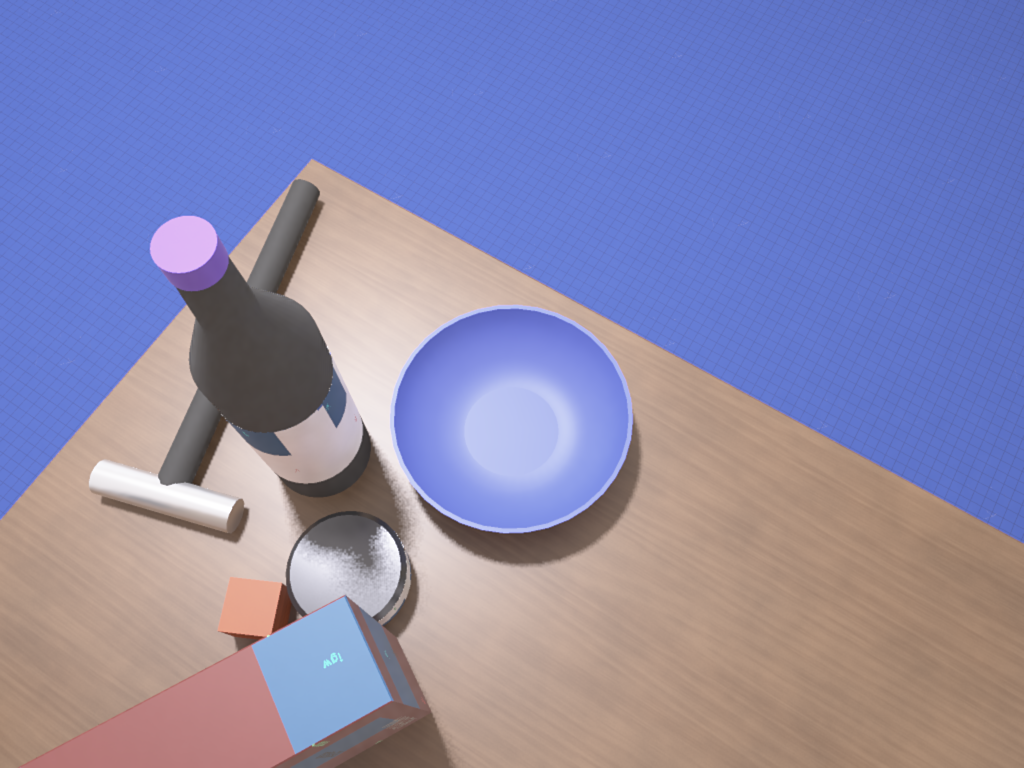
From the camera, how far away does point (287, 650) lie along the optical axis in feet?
1.352

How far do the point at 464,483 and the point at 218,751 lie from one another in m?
0.285

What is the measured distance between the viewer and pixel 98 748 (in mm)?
396

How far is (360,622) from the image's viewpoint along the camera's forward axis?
429mm

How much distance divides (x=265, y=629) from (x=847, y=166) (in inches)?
67.01

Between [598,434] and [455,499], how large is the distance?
0.120 m

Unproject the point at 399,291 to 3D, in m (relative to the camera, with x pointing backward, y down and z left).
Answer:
(-0.718, -0.078, 0.095)

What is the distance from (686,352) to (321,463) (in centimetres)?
122.0

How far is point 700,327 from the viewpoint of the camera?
5.643 feet

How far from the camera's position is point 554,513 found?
615 millimetres

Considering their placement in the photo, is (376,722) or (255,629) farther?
(255,629)

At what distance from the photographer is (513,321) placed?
67.1 cm

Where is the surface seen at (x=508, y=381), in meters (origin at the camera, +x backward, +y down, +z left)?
(-0.681, -0.002, 0.003)

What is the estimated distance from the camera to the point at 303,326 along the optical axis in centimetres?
48.2

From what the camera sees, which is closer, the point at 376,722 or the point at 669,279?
the point at 376,722

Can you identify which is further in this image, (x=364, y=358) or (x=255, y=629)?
(x=364, y=358)

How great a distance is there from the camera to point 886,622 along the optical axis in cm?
61.3
